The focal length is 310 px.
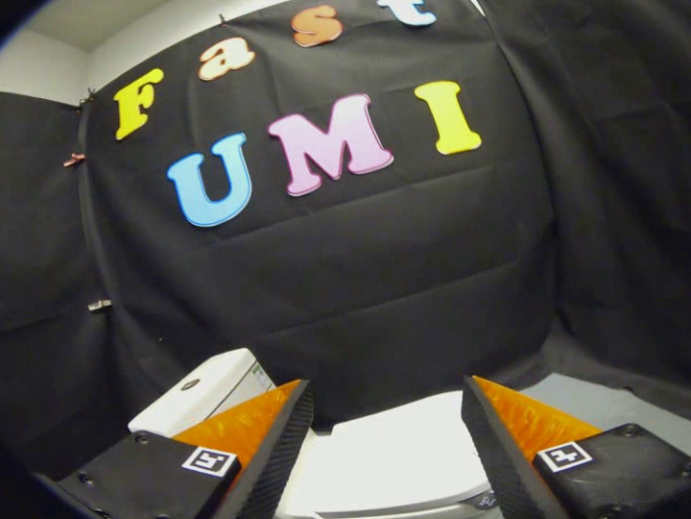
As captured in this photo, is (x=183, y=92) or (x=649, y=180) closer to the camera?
(x=649, y=180)

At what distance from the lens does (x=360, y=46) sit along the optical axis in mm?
998

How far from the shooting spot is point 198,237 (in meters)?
0.994

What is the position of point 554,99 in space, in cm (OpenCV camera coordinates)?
(67.9, -62.7, 75.3)

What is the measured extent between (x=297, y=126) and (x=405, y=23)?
0.772m

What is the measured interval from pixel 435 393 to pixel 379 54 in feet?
4.951

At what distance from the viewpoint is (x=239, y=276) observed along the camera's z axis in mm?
980

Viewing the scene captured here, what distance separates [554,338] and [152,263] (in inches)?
60.25

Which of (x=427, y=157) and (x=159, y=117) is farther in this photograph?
(x=159, y=117)

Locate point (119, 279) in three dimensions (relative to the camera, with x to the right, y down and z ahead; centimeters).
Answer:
(-92.3, 9.2, 103.1)

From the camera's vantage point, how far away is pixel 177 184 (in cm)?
101.1

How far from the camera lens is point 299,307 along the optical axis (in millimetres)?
981

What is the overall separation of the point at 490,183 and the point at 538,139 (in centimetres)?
28.8

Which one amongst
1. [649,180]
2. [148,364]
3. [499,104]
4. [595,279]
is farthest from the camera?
[148,364]

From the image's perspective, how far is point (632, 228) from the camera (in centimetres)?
59.5

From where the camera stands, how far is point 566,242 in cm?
84.6

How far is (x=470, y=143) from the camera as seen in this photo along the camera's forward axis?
0.917m

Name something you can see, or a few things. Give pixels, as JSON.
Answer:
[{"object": "white tank", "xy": [202, 393]}]
